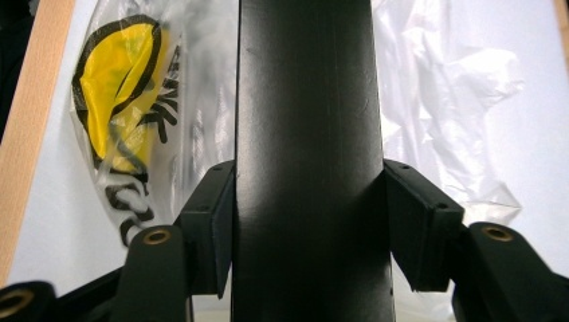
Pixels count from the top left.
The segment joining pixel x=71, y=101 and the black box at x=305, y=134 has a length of 15.7cm.
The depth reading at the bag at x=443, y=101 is 23.7cm.
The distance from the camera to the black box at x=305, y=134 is 8.5cm.
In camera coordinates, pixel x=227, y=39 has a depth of 21.5cm.
